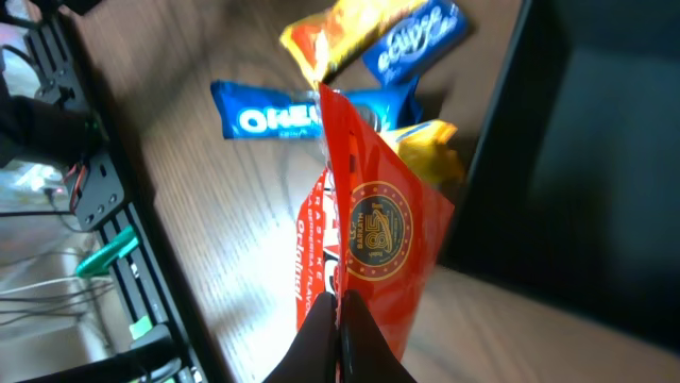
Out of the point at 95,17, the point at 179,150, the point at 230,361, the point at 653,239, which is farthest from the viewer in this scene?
the point at 95,17

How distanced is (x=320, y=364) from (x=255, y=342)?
0.918 ft

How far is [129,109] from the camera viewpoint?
39.5 cm

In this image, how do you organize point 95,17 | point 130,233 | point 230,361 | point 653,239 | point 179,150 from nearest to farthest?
point 653,239 < point 230,361 < point 130,233 < point 179,150 < point 95,17

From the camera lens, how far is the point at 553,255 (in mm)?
242

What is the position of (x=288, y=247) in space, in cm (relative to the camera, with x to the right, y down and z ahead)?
(-4.3, 5.1, 31.0)

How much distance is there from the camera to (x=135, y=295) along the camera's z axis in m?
0.34

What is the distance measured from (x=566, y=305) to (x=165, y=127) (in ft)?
1.31

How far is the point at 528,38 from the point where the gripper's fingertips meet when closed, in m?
0.20

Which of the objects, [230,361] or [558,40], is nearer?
[558,40]

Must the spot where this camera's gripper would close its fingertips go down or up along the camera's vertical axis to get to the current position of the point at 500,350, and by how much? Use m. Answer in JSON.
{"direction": "down", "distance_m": 0.080}

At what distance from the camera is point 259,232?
32.1 centimetres

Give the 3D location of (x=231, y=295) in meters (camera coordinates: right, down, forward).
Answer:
(-0.099, 0.099, 0.323)

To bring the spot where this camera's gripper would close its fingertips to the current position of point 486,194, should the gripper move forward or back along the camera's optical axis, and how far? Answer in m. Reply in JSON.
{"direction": "forward", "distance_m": 0.166}

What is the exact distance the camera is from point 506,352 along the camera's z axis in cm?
24.5

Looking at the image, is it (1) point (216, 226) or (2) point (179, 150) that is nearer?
(1) point (216, 226)

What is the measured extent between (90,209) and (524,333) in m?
0.42

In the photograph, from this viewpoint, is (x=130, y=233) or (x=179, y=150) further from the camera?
(x=179, y=150)

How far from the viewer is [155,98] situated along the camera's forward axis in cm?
38.3

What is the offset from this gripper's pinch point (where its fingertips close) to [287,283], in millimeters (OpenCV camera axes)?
(-44, 48, 211)

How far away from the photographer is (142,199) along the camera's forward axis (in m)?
0.37

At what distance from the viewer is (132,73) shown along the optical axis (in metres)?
0.40

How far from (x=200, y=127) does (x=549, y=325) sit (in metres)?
0.35

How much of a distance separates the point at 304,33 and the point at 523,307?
0.28 m

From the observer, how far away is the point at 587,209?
238 millimetres

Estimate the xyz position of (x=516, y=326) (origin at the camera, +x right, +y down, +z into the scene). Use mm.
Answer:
(128, 97, 244)

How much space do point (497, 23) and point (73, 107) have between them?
44.3 centimetres
